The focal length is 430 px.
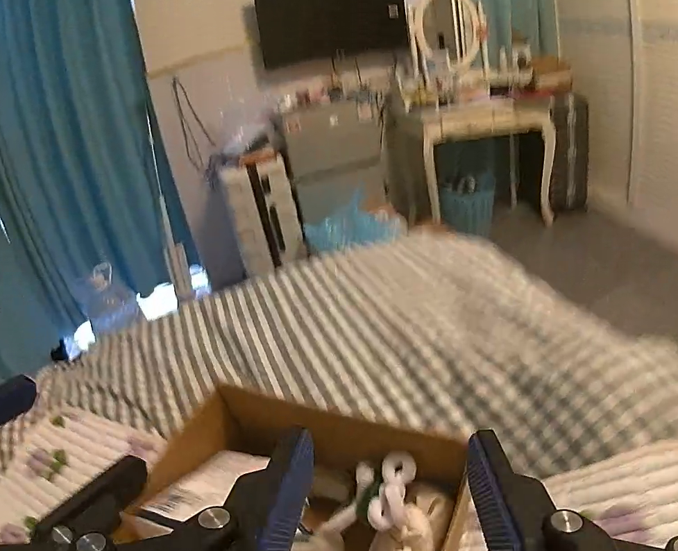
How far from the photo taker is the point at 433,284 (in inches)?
22.05

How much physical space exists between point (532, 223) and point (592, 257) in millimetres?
445

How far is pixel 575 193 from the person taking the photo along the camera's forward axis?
2.10 m

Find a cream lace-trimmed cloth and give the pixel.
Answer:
[405, 549]

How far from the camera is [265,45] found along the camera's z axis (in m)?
1.74

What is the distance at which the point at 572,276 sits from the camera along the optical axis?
164.3cm

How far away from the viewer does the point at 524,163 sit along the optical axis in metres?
2.19

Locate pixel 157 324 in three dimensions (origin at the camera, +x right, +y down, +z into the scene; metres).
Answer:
(-0.278, 0.067, 0.609)

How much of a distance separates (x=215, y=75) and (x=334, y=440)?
1.92 m

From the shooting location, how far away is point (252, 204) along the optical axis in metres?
1.70

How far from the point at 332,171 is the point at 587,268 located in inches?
47.01

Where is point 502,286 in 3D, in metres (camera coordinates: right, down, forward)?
(0.202, 0.011, 0.504)

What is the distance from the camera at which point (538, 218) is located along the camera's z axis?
2162 millimetres

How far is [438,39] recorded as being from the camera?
6.310ft

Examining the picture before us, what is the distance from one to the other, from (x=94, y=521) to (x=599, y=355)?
1.189ft

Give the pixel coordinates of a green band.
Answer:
(366,503)

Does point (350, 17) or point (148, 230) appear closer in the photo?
point (350, 17)

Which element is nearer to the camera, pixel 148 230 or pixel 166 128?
pixel 166 128
